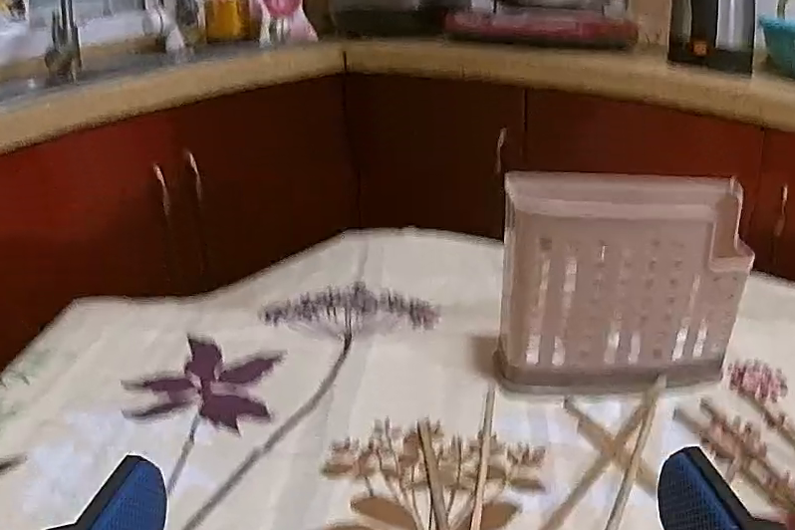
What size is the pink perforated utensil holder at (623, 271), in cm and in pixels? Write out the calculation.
Real size ~ 15.8 cm
Opposite edges: (622, 389), (629, 177)
Apparent size = sqrt((629 - 622)**2 + (389 - 177)**2) = 212 px
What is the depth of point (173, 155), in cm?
81.2
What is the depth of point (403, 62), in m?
0.982
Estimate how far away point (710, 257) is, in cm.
38.9
